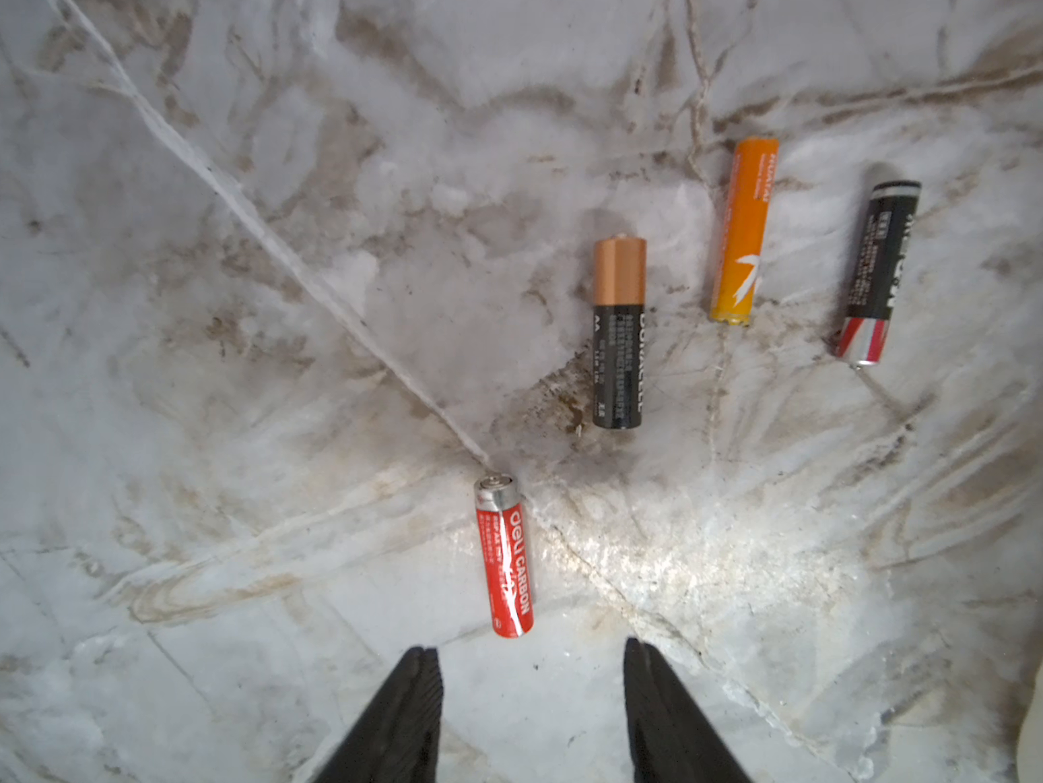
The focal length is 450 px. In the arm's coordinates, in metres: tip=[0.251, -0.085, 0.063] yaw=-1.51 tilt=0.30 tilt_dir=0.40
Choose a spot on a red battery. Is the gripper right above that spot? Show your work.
Red battery: at (499, 508)
Spot straight below the gripper: (552, 541)
Error right in the picture: about -0.016 m
Error up in the picture: about 0.014 m
Picture right, in the arm's axes = (cos(yaw), sin(yaw)) = (cos(-1.51), sin(-1.51)) = (0.061, -0.998)
Picture up, in the arm's axes = (-sin(yaw), cos(yaw)) = (0.998, 0.061)
Move = error right * picture right + error up * picture up = -0.016 * (0.061, -0.998) + 0.014 * (0.998, 0.061) = (0.013, 0.017) m
New position = tip + move = (0.251, -0.085) + (0.013, 0.017) = (0.264, -0.068) m
Length of the move = sqrt(0.013^2 + 0.017^2) = 0.021 m
Lined up (within 0.02 m)? 0.021 >= 0.02, so no
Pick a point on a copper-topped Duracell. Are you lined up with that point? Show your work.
Copper-topped Duracell: at (620, 253)
Spot straight below the gripper: (552, 541)
Error right in the picture: about 0.018 m
Error up in the picture: about 0.083 m
Picture right, in the arm's axes = (cos(yaw), sin(yaw)) = (cos(-1.51), sin(-1.51)) = (0.061, -0.998)
Picture up, in the arm's axes = (-sin(yaw), cos(yaw)) = (0.998, 0.061)
Move = error right * picture right + error up * picture up = 0.018 * (0.061, -0.998) + 0.083 * (0.998, 0.061) = (0.084, -0.013) m
New position = tip + move = (0.251, -0.085) + (0.084, -0.013) = (0.335, -0.098) m
Length of the move = sqrt(0.084^2 + (-0.013)^2) = 0.085 m
Lined up (within 0.02 m)? 0.085 >= 0.02, so no
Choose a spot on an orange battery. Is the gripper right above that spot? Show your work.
Orange battery: at (755, 151)
Spot straight below the gripper: (552, 541)
Error right in the picture: about 0.051 m
Error up in the picture: about 0.106 m
Picture right, in the arm's axes = (cos(yaw), sin(yaw)) = (cos(-1.51), sin(-1.51)) = (0.061, -0.998)
Picture up, in the arm's axes = (-sin(yaw), cos(yaw)) = (0.998, 0.061)
Move = error right * picture right + error up * picture up = 0.051 * (0.061, -0.998) + 0.106 * (0.998, 0.061) = (0.109, -0.044) m
New position = tip + move = (0.251, -0.085) + (0.109, -0.044) = (0.360, -0.129) m
Length of the move = sqrt(0.109^2 + (-0.044)^2) = 0.118 m
Lined up (within 0.02 m)? 0.118 >= 0.02, so no
